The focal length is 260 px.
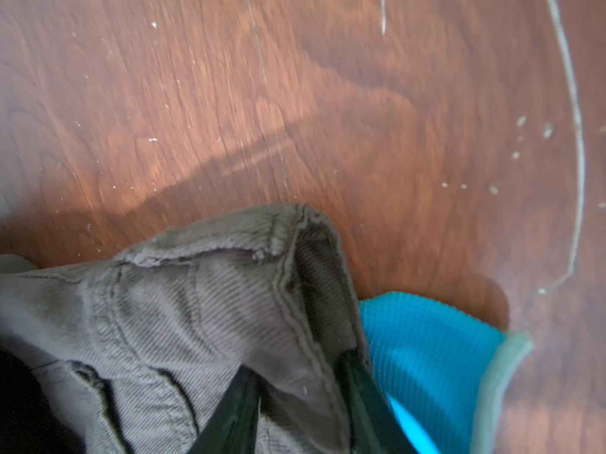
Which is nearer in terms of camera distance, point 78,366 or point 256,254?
point 256,254

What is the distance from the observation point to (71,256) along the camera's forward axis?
15.9 cm

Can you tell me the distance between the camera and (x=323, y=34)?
74 millimetres

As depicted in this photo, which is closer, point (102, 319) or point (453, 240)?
point (453, 240)

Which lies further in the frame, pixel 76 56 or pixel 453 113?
pixel 76 56

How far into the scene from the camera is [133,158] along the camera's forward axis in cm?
11.7

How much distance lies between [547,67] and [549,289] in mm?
53

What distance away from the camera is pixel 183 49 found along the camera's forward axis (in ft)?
0.30

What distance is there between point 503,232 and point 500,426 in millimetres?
62

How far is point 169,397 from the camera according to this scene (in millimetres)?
105

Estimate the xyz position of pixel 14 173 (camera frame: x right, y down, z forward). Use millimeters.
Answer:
(-183, -32, 160)

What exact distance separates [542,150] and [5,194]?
0.28m

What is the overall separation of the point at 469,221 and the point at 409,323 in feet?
0.11

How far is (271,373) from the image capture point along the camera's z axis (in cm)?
7.3

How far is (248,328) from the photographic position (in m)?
0.07

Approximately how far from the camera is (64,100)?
125 millimetres

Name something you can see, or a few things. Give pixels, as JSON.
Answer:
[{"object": "blue knit cuff", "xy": [432, 354]}]

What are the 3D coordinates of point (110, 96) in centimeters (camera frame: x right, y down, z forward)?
(-8.6, -5.5, 11.3)
